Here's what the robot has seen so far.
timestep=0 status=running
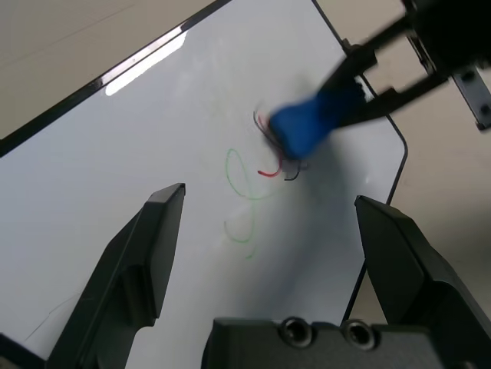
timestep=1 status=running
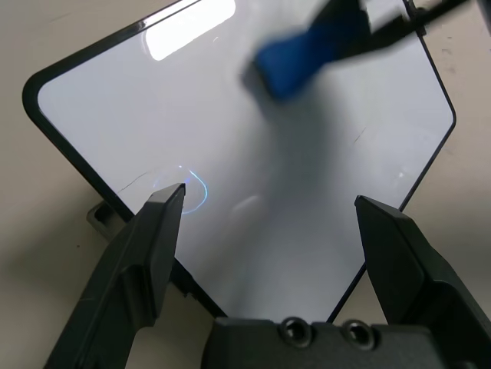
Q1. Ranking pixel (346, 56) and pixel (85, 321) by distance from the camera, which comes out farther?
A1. Pixel (346, 56).

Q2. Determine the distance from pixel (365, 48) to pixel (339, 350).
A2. 7.0 inches.

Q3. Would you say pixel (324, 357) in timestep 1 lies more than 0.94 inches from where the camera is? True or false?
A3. True.

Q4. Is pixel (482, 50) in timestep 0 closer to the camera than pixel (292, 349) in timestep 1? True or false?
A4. False.

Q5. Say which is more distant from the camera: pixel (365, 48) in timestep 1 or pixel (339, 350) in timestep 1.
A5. Pixel (365, 48) in timestep 1.

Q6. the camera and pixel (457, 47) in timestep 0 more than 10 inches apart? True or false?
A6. False.

